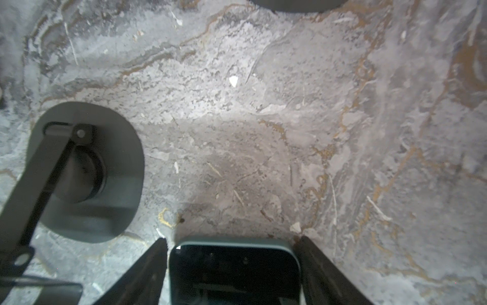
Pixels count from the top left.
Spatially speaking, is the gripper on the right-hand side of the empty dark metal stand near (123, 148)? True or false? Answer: true
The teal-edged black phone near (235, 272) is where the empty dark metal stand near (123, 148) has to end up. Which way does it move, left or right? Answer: right
